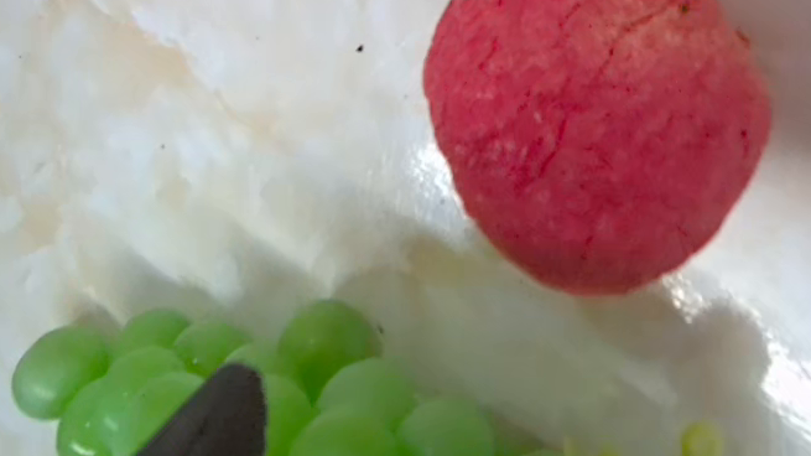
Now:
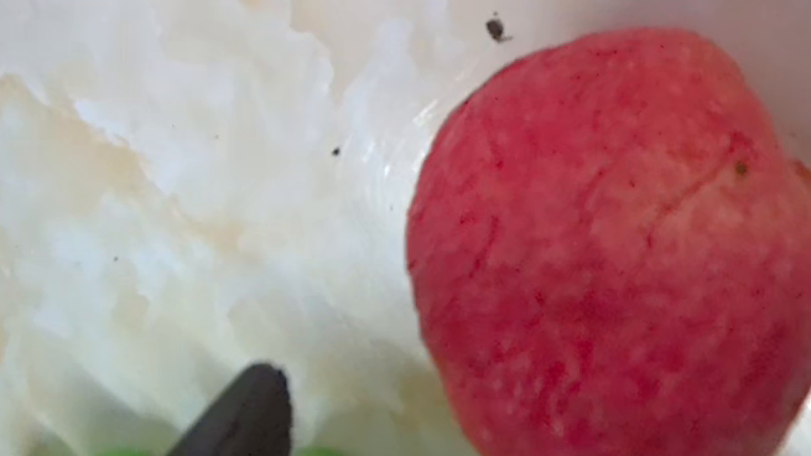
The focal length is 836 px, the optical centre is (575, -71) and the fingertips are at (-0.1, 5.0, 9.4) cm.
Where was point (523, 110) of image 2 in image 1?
out of view
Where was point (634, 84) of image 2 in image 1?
out of view
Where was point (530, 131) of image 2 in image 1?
out of view
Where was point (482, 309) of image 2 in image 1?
[482, 100]
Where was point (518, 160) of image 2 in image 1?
out of view
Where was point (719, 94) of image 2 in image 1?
out of view
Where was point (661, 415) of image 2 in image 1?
[616, 179]
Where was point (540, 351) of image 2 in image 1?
[526, 129]
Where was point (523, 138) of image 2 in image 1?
out of view
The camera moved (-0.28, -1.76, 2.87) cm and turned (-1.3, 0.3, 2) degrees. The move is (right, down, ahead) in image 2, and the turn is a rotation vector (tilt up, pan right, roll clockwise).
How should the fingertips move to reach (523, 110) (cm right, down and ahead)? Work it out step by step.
In image 1: out of view, so can't triangulate
Depth ≈ 10.3 cm
Right of the camera = (x − centre x) × depth / focal length = (523 − 575) × 10.3 / 836 = -0.6 cm
Down from the camera = (y − centre y) × depth / focal length = (110 − (-71)) × 10.3 / 836 = 2.2 cm
Offset = (right, down, depth) − fingertips = (-0.6, 2.2, 10.3) − (-0.1, 5.0, 9.4) = (-0.5, -2.8, 0.9) cm
Between the fingers? no
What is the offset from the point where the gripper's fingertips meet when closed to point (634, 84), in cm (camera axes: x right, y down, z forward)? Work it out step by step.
In image 1: out of view, so can't triangulate
Depth ≈ 10.1 cm
Right of the camera = (x − centre x) × depth / focal length = (634 − 575) × 10.1 / 836 = 0.7 cm
Down from the camera = (y − centre y) × depth / focal length = (84 − (-71)) × 10.1 / 836 = 1.9 cm
Offset = (right, down, depth) − fingertips = (0.7, 1.9, 10.1) − (-0.1, 5.0, 9.4) = (0.8, -3.1, 0.7) cm
Between the fingers? no
